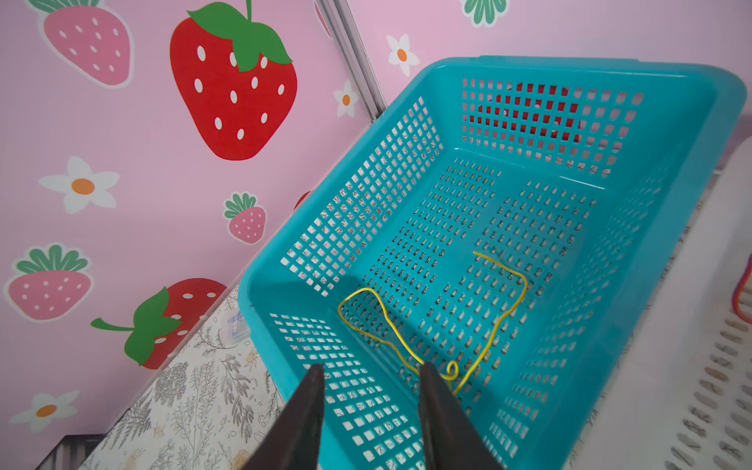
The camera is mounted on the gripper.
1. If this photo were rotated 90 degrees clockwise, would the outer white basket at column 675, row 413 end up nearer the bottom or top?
Bottom
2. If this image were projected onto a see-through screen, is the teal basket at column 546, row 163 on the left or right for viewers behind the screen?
Left
